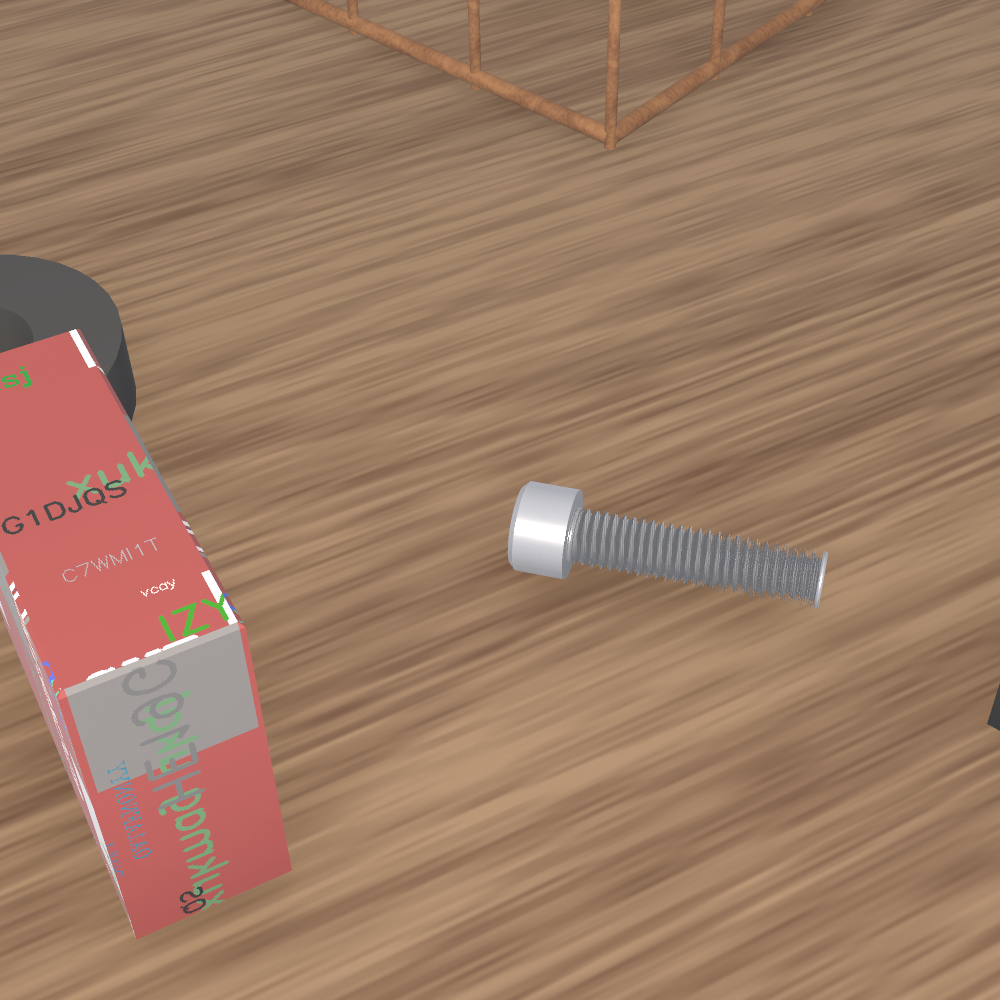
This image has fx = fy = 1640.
Query: Who is nearer to the camera, the box near [130, 645] or the bolt near [649, 549]?
Options: the bolt | the box
Result: the box
Query: Who is nearer to the camera, the point at [77, 801] or the point at [7, 262]?
Options: the point at [77, 801] | the point at [7, 262]
Result: the point at [77, 801]
Query: Who is nearer to the camera, the point at [98, 840] or the point at [784, 1]?
Options: the point at [98, 840] | the point at [784, 1]
Result: the point at [98, 840]
